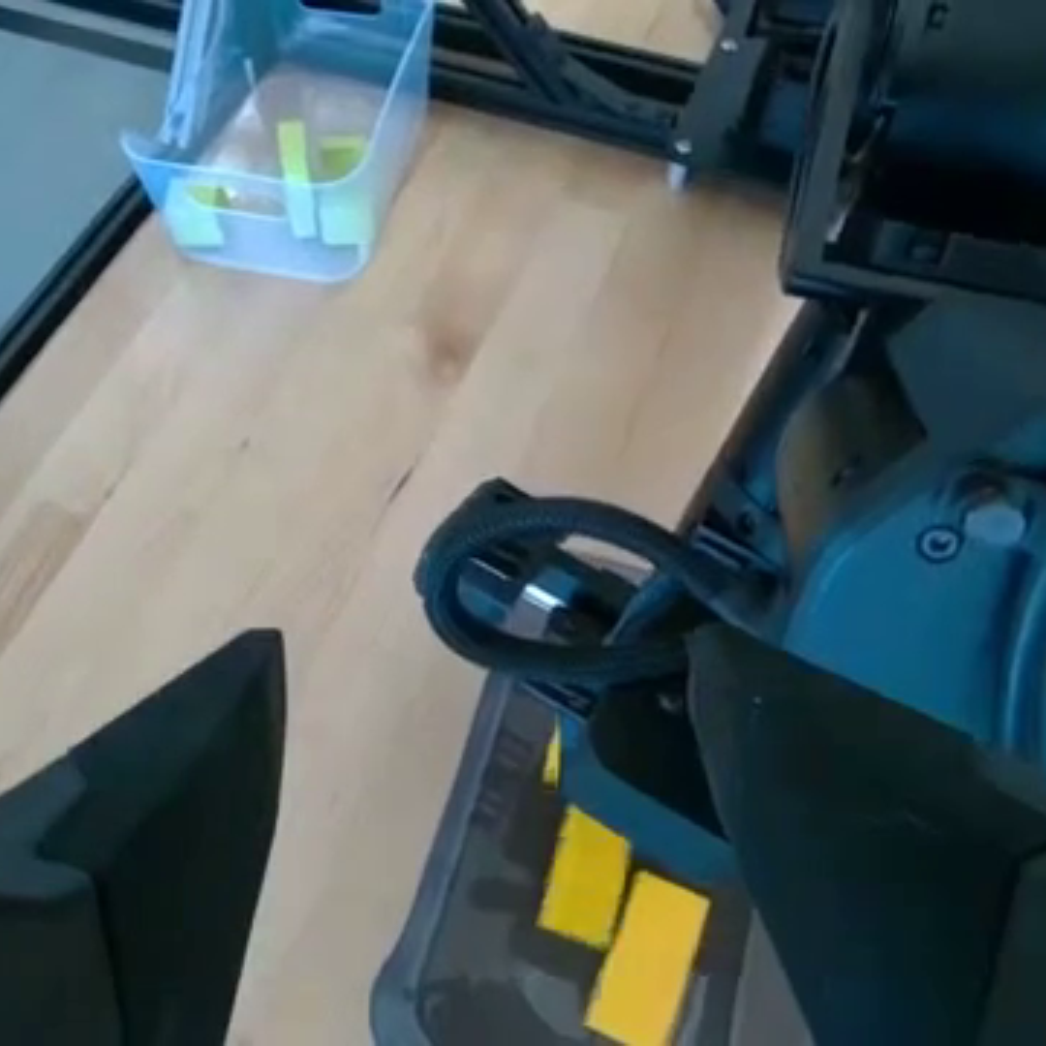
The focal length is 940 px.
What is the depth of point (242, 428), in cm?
51.4
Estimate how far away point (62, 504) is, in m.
0.50
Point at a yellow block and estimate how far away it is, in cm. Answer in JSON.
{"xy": [643, 974], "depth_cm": 36.1}
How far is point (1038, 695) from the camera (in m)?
0.16
